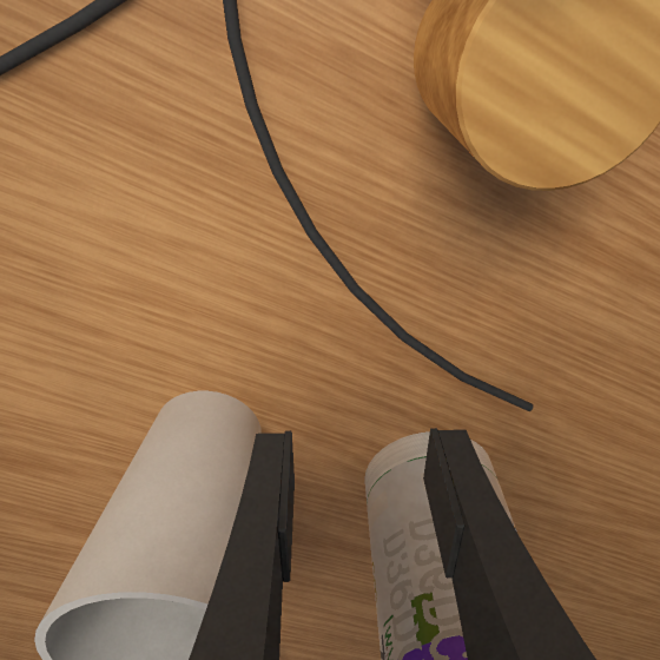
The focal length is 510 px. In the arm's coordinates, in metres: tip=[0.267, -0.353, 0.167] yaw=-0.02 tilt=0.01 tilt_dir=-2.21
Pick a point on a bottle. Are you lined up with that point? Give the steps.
Bottle: pixel (411, 556)
Going straight down, the gripper lands at: (344, 279)
Gap right in the picture ≈ 0.025 m
Gap up in the picture ≈ -0.093 m
Picture right, in the arm's axes = (cos(yaw), sin(yaw)) = (cos(-0.02), sin(-0.02)) = (1.000, -0.020)
Picture up, in the arm's axes = (-sin(yaw), cos(yaw)) = (0.020, 1.000)
Move = gap right · picture right + gap up · picture up = 0.025 · (1.000, -0.020) + (-0.093) · (0.020, 1.000) = (0.023, -0.093) m
Goal = tip + move = (0.267, -0.353) + (0.023, -0.093) = (0.290, -0.446) m
Distance to move = √(0.023² + (-0.093)²) = 0.096 m
Lined up (within 0.02 m)? 0.096 ≥ 0.02, so no
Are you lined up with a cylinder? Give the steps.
Cylinder: pixel (542, 84)
Going straight down, the gripper lands at: (344, 279)
Gap right in the picture ≈ 0.038 m
Gap up in the picture ≈ 0.076 m
Picture right, in the arm's axes = (cos(yaw), sin(yaw)) = (cos(-0.02), sin(-0.02)) = (1.000, -0.020)
Picture up, in the arm's axes = (-sin(yaw), cos(yaw)) = (0.020, 1.000)
Move = gap right · picture right + gap up · picture up = 0.038 · (1.000, -0.020) + 0.076 · (0.020, 1.000) = (0.040, 0.075) m
Goal = tip + move = (0.267, -0.353) + (0.040, 0.075) = (0.307, -0.278) m
Distance to move = √(0.040² + 0.075²) = 0.085 m
Lined up (within 0.02 m)? 0.085 ≥ 0.02, so no
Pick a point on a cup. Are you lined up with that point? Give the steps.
Cup: pixel (157, 539)
Going straight down, the gripper lands at: (344, 279)
Gap right in the picture ≈ -0.061 m
Gap up in the picture ≈ -0.049 m
Picture right, in the arm's axes = (cos(yaw), sin(yaw)) = (cos(-0.02), sin(-0.02)) = (1.000, -0.020)
Picture up, in the arm's axes = (-sin(yaw), cos(yaw)) = (0.020, 1.000)
Move = gap right · picture right + gap up · picture up = -0.061 · (1.000, -0.020) + (-0.049) · (0.020, 1.000) = (-0.062, -0.048) m
Goal = tip + move = (0.267, -0.353) + (-0.062, -0.048) = (0.205, -0.401) m
Distance to move = √((-0.062)² + (-0.048)²) = 0.078 m
Lined up (within 0.02 m)? 0.078 ≥ 0.02, so no
